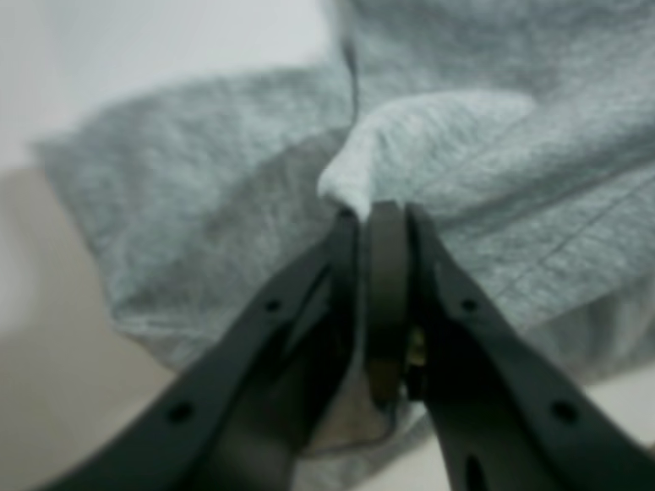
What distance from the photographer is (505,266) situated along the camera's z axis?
141mm

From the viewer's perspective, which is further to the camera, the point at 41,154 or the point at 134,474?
the point at 41,154

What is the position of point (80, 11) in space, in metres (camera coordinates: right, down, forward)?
(-0.082, -0.078, 0.165)

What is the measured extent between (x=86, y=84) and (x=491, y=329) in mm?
163

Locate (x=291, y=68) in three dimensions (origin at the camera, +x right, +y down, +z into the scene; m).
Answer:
(-0.011, -0.058, 0.156)

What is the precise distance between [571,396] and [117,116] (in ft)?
0.551

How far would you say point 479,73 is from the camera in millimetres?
144

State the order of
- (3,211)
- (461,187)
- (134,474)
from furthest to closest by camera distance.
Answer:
(3,211), (461,187), (134,474)

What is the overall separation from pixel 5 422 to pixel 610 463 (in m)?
0.254

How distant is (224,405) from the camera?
0.212 ft

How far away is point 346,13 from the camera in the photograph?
0.147 metres

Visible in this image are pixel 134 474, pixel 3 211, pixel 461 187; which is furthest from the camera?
pixel 3 211

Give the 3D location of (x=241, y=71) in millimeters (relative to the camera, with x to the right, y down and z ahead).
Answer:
(-28, -58, 159)

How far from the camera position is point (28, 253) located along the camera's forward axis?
195mm

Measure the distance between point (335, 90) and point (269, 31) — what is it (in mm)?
28

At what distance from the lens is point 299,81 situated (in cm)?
15.7

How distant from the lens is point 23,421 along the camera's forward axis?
0.219 metres

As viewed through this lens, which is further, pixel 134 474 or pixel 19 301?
pixel 19 301

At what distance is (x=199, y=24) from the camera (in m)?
0.157

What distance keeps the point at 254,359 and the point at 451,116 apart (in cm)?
10.1

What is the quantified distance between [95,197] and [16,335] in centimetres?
7.7

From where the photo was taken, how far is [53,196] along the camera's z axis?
185 mm
